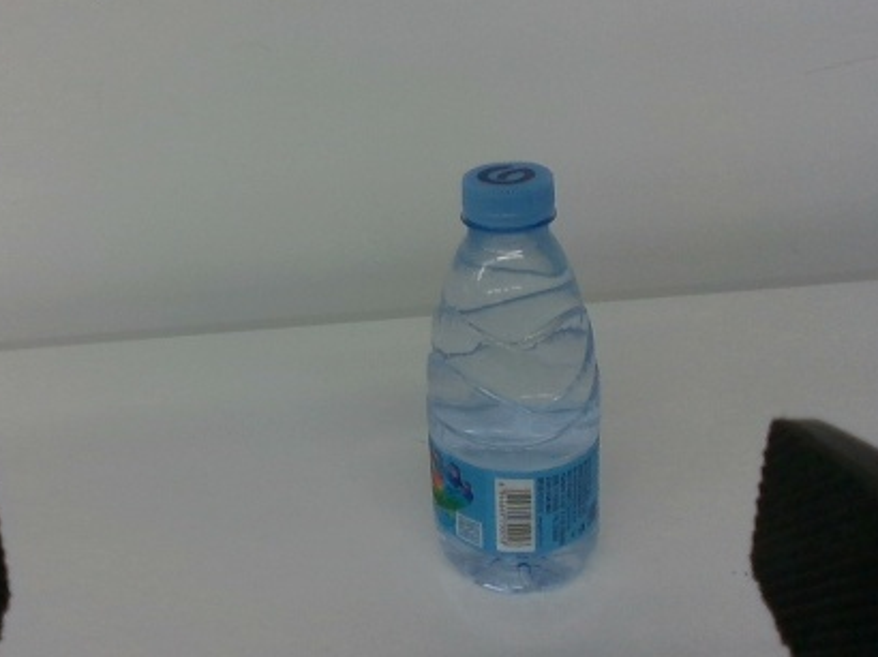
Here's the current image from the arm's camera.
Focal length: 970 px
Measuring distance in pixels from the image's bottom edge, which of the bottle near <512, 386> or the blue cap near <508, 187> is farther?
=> The blue cap.
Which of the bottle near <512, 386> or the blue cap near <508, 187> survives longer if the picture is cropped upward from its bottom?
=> The blue cap.
